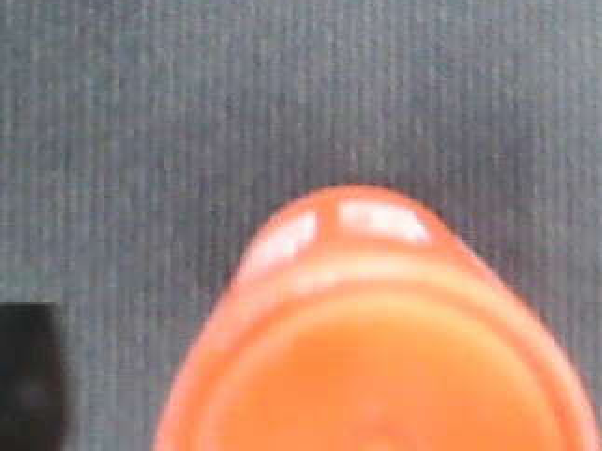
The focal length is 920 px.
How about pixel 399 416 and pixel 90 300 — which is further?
pixel 90 300

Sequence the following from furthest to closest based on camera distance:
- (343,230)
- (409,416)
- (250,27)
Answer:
(250,27) > (343,230) > (409,416)

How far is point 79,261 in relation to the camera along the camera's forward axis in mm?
171

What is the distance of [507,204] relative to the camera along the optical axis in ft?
0.55

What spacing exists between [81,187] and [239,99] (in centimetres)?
3.3

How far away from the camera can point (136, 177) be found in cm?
16.9

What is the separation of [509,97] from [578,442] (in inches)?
3.10

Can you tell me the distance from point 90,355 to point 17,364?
80 mm

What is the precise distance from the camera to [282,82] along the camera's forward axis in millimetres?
166

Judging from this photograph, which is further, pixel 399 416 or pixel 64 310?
pixel 64 310

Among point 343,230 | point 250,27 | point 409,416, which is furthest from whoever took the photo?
point 250,27

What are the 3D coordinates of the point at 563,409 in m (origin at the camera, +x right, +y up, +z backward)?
(0.028, -0.019, -0.101)

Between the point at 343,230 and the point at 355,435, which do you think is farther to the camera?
the point at 343,230

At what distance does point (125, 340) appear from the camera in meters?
0.17

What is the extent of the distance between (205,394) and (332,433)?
0.63 inches

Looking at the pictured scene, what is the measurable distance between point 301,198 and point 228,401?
6.6 cm

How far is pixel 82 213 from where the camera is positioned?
0.558 feet

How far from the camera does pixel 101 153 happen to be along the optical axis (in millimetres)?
169

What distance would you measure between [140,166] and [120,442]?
5.0 centimetres

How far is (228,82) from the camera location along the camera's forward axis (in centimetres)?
16.7

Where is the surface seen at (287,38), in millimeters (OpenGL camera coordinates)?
(-2, 34, -165)

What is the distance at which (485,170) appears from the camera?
0.17 m

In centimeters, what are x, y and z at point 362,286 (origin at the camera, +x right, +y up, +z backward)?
(0.7, -0.7, -10.5)
